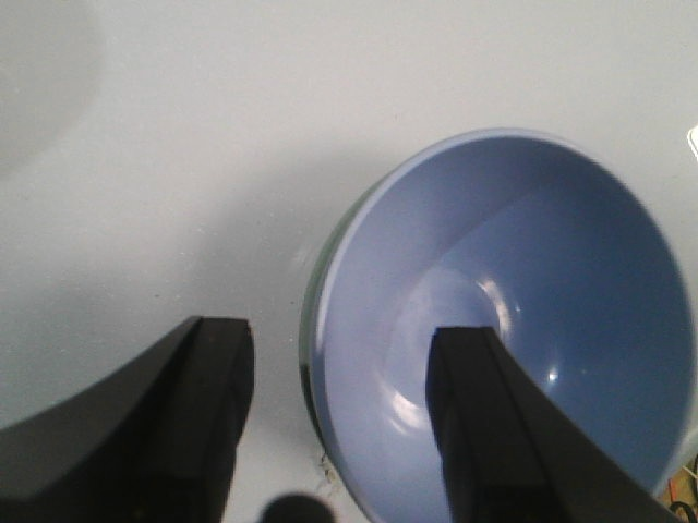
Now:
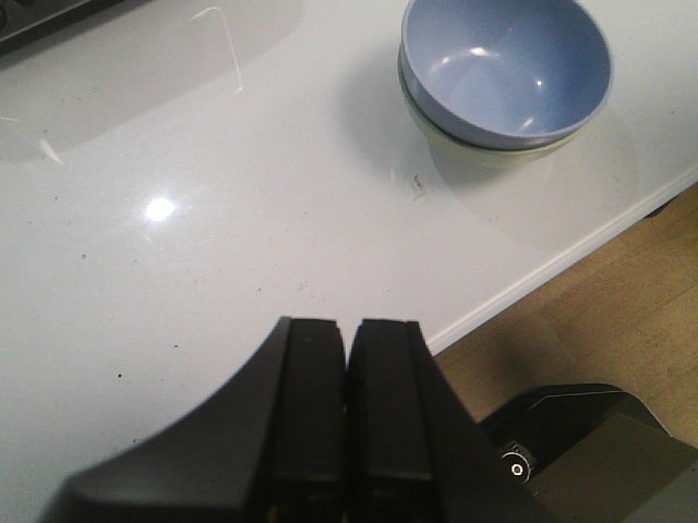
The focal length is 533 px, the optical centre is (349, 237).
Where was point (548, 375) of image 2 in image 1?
hidden
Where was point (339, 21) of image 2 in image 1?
[179, 99]
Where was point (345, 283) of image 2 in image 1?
out of view
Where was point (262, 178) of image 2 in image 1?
hidden
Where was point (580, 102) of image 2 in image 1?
[628, 411]
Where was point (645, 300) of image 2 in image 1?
hidden
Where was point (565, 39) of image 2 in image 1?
[613, 260]
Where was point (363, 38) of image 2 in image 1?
[229, 147]
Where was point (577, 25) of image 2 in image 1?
[645, 251]
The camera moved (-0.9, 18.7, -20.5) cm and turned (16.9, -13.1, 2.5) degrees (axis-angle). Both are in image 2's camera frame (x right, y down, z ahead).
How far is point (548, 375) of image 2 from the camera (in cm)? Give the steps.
Same point in image 1: hidden, so can't triangulate
Depth ≈ 102.2 cm
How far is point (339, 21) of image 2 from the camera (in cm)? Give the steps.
Same point in image 1: (179, 99)
Lens distortion: small
Corrected for the turn = (179, 99) rotated by (-16.9, 13.1, -2.5) degrees = (308, 267)
Shift in y = 267 − 21 = 246 px
Pixels from centre = 267 − 237 = 30 px
Depth = (focal length × move down − pixels from centre × move ahead) / shift = (533 × 18.7 − 30 × (-20.5)) / 246 = (9967.1 − (-615)) / 246 = 10582.1 / 246 = 43.0 cm
